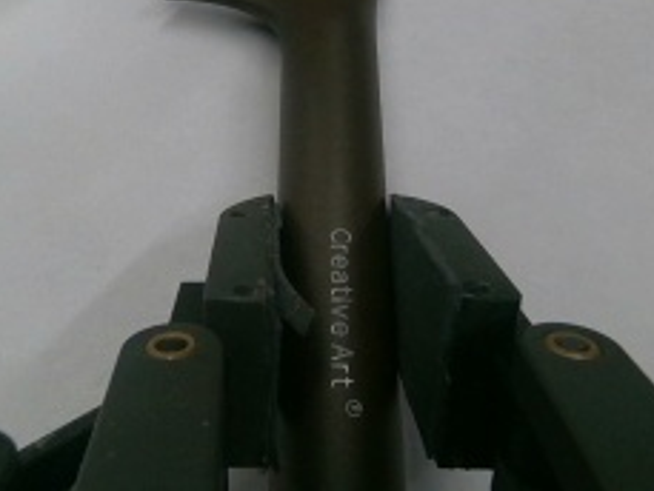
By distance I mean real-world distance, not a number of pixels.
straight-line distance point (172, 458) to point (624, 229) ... 10.4 cm
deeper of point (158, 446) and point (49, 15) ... point (49, 15)
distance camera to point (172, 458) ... 5.4 cm
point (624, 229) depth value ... 12.6 cm
